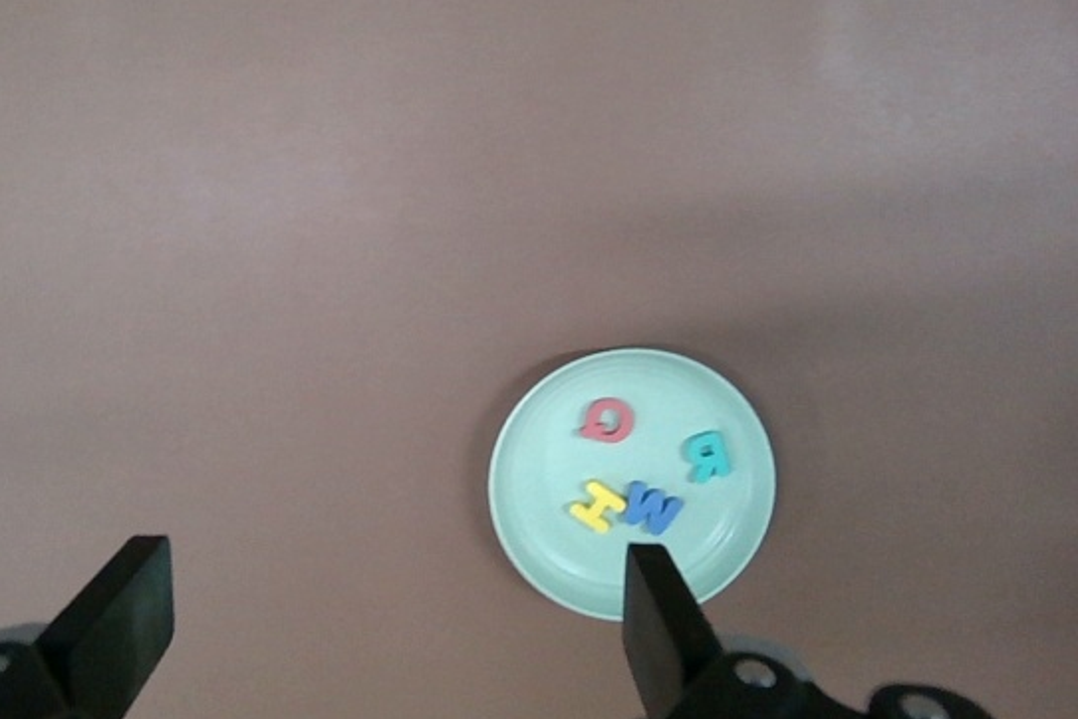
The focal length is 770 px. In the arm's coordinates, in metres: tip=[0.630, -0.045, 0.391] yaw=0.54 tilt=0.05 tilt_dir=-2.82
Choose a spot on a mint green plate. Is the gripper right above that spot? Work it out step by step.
Mint green plate: at (695, 455)
Going straight down, the gripper lands at: (464, 334)
Gap right in the picture ≈ 0.165 m
Gap up in the picture ≈ -0.091 m
Picture right, in the arm's axes = (cos(yaw), sin(yaw)) = (cos(0.54), sin(0.54)) = (0.858, 0.514)
Picture up, in the arm's axes = (-sin(yaw), cos(yaw)) = (-0.514, 0.858)
Move = gap right × picture right + gap up × picture up = 0.165 × (0.858, 0.514) + (-0.091) × (-0.514, 0.858) = (0.188, 0.007) m
New position = tip + move = (0.630, -0.045) + (0.188, 0.007) = (0.818, -0.038) m
Distance to move = √(0.188² + 0.007²) = 0.188 m
Lined up (within 0.02 m)? 0.188 ≥ 0.02, so no
